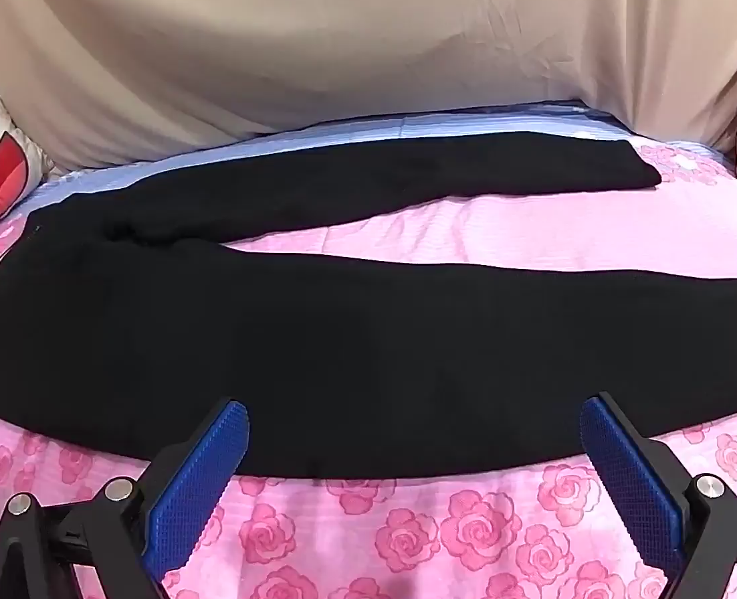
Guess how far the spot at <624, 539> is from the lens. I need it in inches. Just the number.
5.6
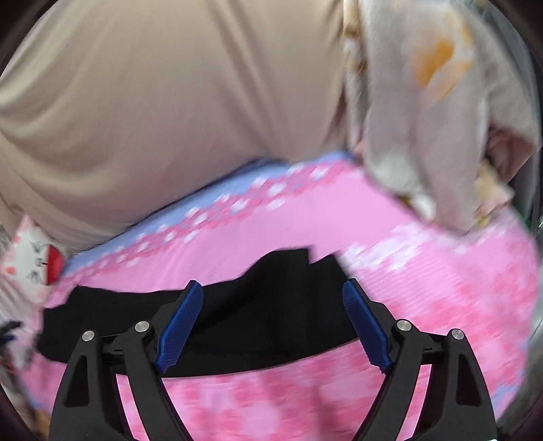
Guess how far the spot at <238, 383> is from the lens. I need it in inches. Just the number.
6.9
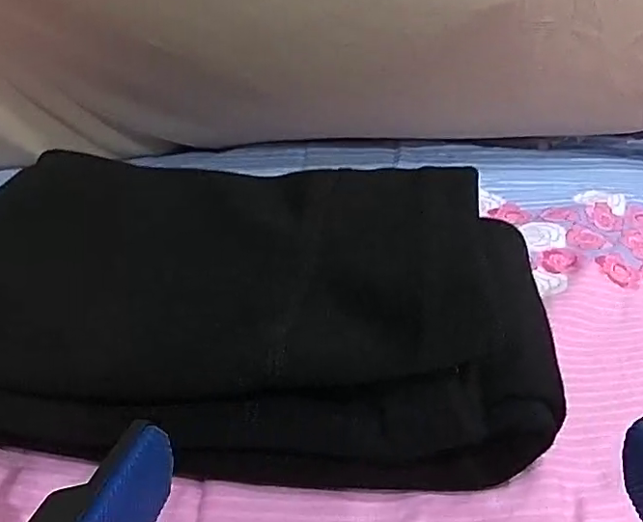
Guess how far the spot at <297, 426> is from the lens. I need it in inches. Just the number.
7.5
